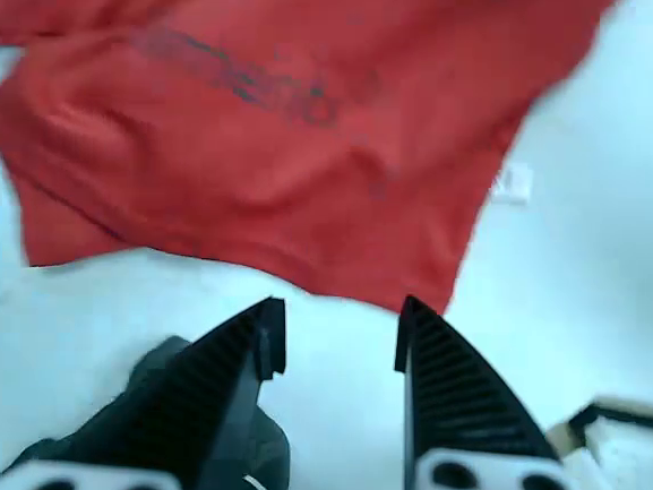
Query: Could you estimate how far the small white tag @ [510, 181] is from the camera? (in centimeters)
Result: It's about 21.6 cm away.
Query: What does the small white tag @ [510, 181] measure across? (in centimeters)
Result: Roughly 1.5 cm.
